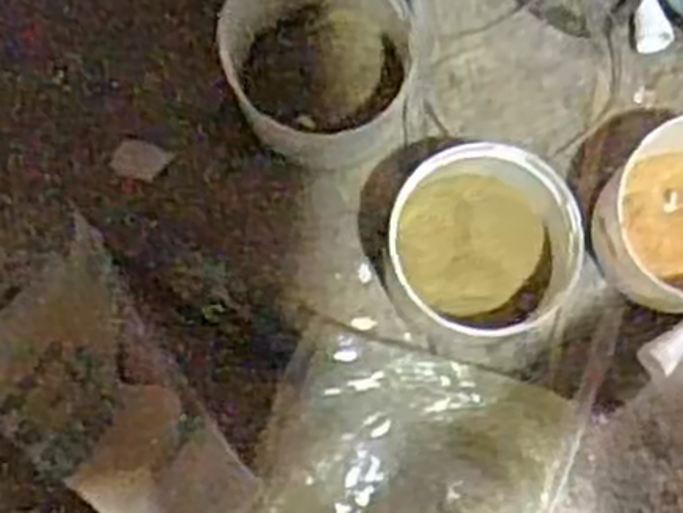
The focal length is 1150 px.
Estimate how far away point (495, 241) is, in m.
0.391
